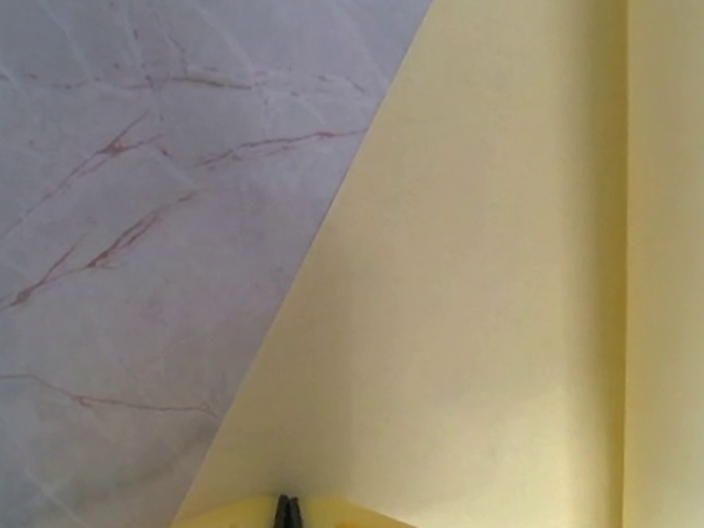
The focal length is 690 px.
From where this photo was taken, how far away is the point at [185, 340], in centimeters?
7.8 centimeters
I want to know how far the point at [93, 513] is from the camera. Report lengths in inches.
3.2 inches
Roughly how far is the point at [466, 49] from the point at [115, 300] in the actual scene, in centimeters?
4.8 centimeters
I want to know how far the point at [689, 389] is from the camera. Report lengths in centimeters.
11.1 centimeters
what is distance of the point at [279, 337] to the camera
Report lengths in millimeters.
82 millimeters
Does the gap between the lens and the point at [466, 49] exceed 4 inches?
nope
